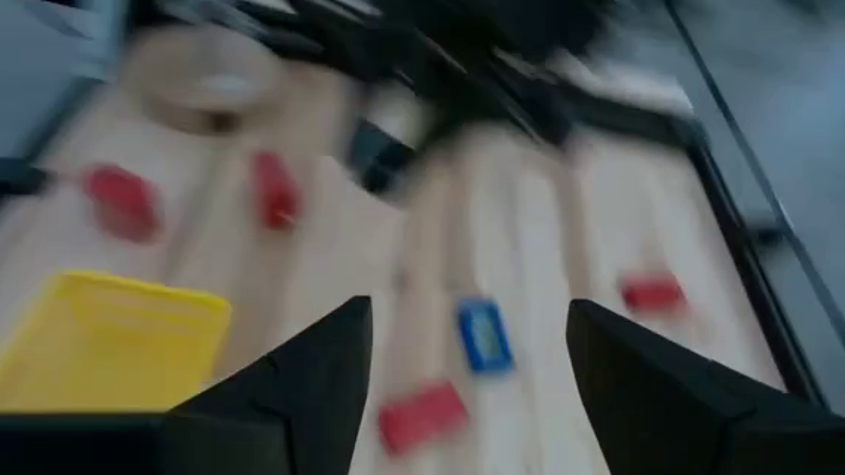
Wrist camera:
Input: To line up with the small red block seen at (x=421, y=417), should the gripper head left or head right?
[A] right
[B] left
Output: [B] left
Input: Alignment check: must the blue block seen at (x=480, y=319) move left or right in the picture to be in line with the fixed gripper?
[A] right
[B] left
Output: [B] left
